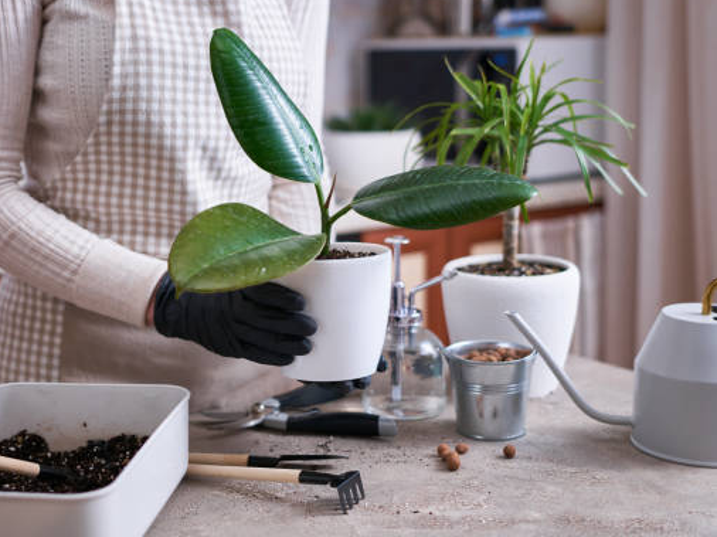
**Distance, the hand garden tool at x=316, y=422 to the white planter pot at x=522, y=298 (meters)? A rough figure will do. Just the number.**
0.3

**Compute the real length of the hand garden tool at x=316, y=422. (Unit: meters) A rough figure will do. Just the number.**
0.2

**Can you estimate how long the large green leaf at x=441, y=196 is (meters)? A rough figure will do. Just the number.**
0.2

**Estimate depth: the hand garden tool at x=316, y=422. (Unit: meters) A rough figure will do. Just the number.**
1.5

**Does a 0.2 m opening suffice to grasp the galvanized metal bucket across its width? Write 1 for yes and 0 for no.**
1

**Which is at less depth: the white planter pot at x=522, y=298 or the green houseplant at x=285, y=250?**
green houseplant

**the depth at the black gardening glove at x=237, y=320 (meters)? A rough figure will do. Just the number.**
1.4

